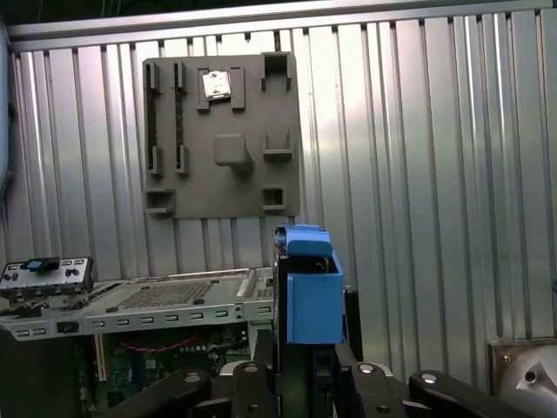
[request] Estimate the camera's range to point (183, 155). In m, please.
[reply] 0.441 m
[request] From where this photo was taken, how far away is point (503, 105) (m)?
[reply] 0.470 m
[request] Please tell me the depth of point (500, 185) as seen from the camera. In m, please.
[reply] 0.472 m
[request] For this image, determine the depth of point (135, 289). In m, please.
[reply] 0.395 m
[request] Please report the distance between the lens and point (239, 178). In m, please.
[reply] 0.466 m
